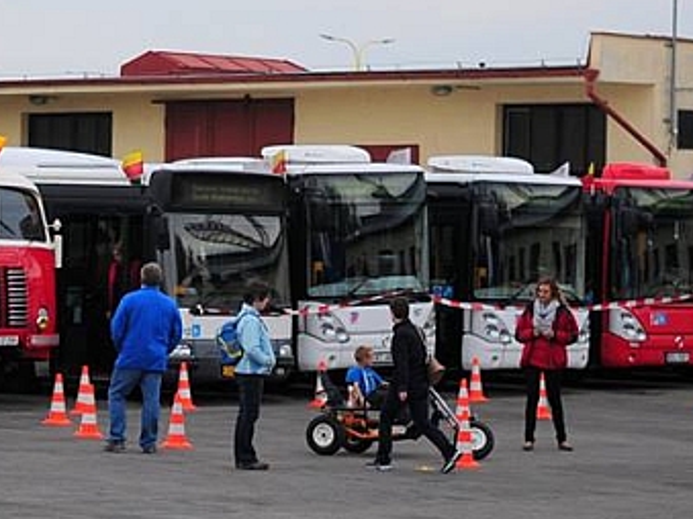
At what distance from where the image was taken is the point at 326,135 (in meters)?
50.3

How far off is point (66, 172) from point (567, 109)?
16809 millimetres

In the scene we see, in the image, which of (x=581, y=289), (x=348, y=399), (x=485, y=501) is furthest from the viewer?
(x=581, y=289)

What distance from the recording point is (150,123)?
52.4 metres

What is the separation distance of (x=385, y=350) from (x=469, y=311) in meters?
2.51

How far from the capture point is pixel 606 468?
23.8 m

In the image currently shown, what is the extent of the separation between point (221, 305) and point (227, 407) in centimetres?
121

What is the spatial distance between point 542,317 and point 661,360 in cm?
1152

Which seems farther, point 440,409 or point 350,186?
point 350,186

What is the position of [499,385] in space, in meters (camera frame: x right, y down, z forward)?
(2.18, 1.79, 38.13)

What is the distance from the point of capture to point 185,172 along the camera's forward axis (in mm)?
31547

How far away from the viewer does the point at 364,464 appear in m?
23.4

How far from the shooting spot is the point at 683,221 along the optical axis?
3798 centimetres

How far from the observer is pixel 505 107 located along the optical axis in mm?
48695

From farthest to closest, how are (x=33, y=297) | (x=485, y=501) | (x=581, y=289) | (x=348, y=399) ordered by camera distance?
(x=581, y=289), (x=33, y=297), (x=348, y=399), (x=485, y=501)

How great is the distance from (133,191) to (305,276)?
240 centimetres

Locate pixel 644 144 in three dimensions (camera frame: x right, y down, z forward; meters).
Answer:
(5.15, -2.00, 46.40)

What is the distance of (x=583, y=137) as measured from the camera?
1891 inches

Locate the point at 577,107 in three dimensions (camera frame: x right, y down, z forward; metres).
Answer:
(4.13, -2.73, 48.00)

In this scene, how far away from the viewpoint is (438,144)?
49.1 metres

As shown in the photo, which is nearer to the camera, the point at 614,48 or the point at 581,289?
the point at 581,289

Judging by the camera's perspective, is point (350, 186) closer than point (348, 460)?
No

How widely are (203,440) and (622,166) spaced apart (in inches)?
561
